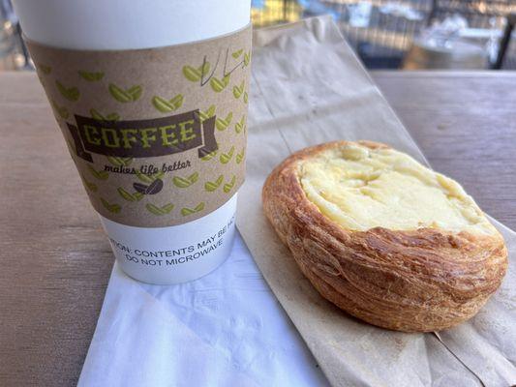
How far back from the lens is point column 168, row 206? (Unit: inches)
Roughly 8 in
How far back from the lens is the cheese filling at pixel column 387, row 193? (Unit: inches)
Roughly 10 in
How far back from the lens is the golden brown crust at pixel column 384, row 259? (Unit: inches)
Roughly 8 in
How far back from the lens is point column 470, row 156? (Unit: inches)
Roughly 13 in
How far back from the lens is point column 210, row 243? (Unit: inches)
Roughly 9 in
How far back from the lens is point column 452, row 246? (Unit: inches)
Roughly 9 in
